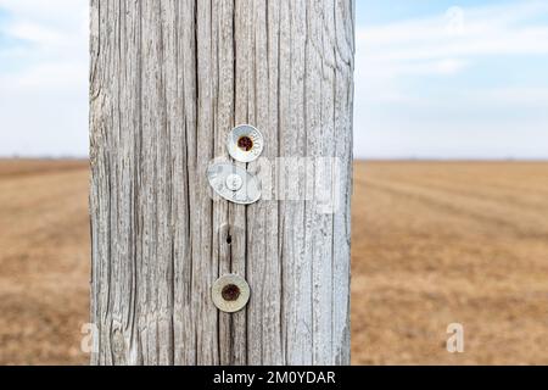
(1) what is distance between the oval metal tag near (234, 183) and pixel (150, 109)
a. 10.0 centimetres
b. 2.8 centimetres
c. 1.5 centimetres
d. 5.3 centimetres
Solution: a
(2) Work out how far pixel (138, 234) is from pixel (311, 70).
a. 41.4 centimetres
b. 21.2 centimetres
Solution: b
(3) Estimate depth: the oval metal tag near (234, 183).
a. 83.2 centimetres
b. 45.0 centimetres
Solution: a
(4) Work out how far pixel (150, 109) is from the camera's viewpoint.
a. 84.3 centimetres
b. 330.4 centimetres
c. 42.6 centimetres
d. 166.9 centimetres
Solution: a
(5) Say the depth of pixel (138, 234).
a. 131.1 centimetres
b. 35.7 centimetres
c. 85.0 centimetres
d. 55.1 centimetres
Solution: c
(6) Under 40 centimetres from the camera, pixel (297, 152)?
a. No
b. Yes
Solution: a
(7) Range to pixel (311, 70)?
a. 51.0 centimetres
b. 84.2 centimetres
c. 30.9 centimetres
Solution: b
